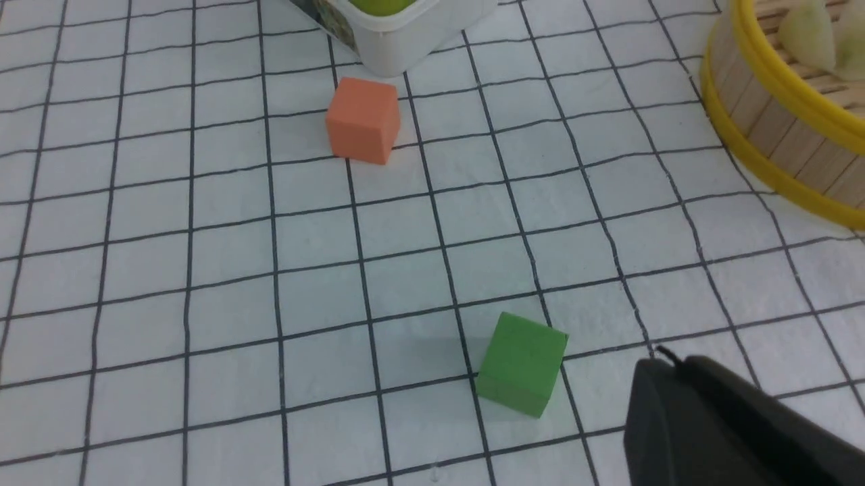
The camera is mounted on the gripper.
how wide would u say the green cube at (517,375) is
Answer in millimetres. About 34 millimetres
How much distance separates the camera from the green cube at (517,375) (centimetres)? About 28.3 centimetres
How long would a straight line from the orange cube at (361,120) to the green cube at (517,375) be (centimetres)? About 17.8 centimetres
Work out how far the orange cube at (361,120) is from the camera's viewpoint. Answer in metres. About 0.363 metres
